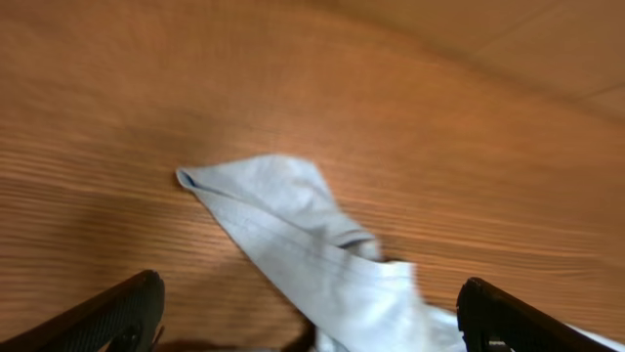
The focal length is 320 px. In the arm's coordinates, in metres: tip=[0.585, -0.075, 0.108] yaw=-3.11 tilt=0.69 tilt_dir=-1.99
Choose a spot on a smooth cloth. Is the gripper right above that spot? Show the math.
Smooth cloth: pixel (266, 195)
Spot straight below the gripper: (253, 257)
Offset right in the picture ≈ 0.005 m
Offset up in the picture ≈ 0.038 m
Picture right, in the arm's axes = (cos(yaw), sin(yaw)) = (cos(-3.11), sin(-3.11)) = (-1.000, -0.032)
Picture up, in the arm's axes = (-sin(yaw), cos(yaw)) = (0.032, -1.000)
Move = offset right × picture right + offset up × picture up = 0.005 × (-1.000, -0.032) + 0.038 × (0.032, -1.000) = (-0.004, -0.038) m
Goal = tip + move = (0.585, -0.075) + (-0.004, -0.038) = (0.581, -0.113) m
Length of the move = √((-0.004)² + (-0.038)²) = 0.038 m
Lined up (within 0.02 m)? 0.038 ≥ 0.02, so no
